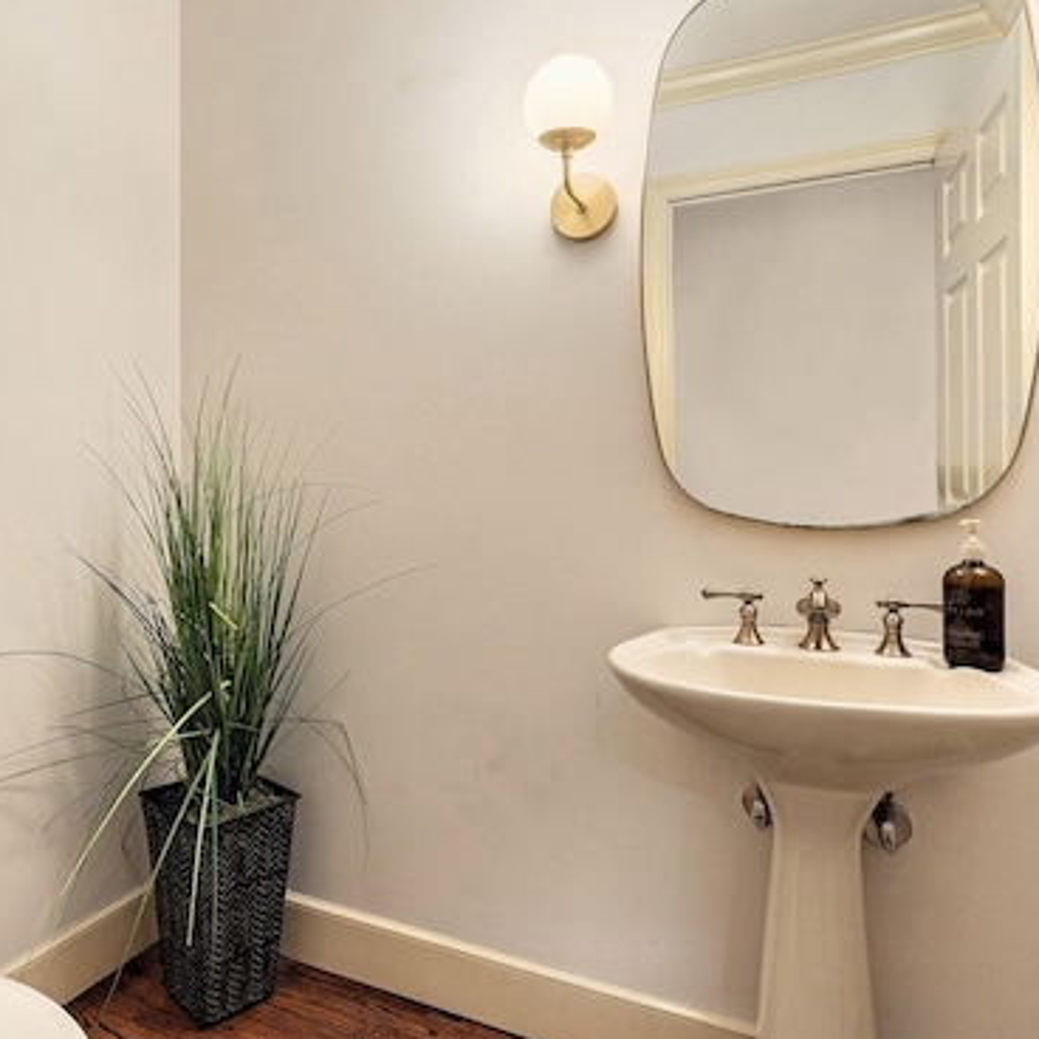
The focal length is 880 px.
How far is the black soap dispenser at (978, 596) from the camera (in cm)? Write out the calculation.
Edges: (972, 519), (974, 669)
Actual size ≈ 20.9 cm
Size in pixels = sqrt((974 - 972)^2 + (669 - 519)^2) = 150 px
Distance from the camera = focal length * actual size / size in pixels = 880 * 20.9 / 150 = 122.6 cm
